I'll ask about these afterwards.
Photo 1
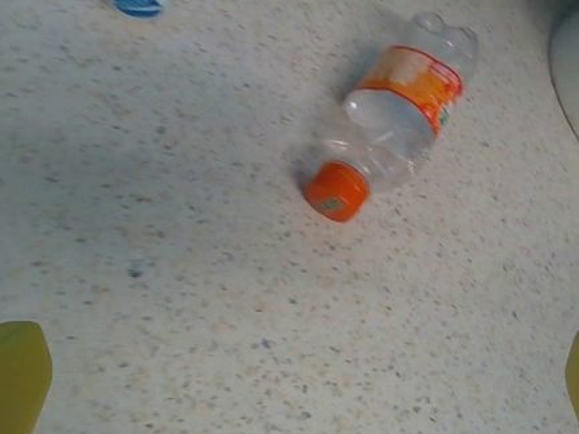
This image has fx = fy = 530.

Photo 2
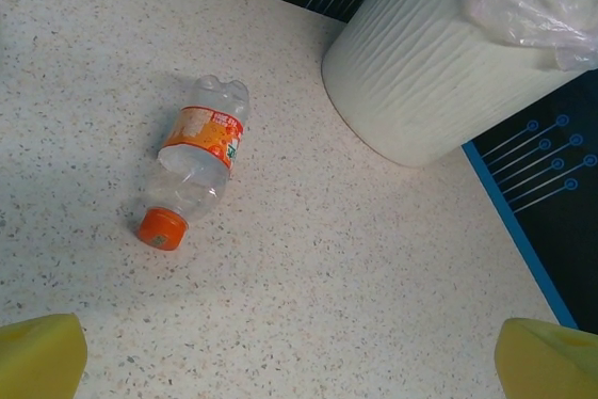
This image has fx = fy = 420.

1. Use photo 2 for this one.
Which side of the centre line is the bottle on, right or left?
left
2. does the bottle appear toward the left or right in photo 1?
right
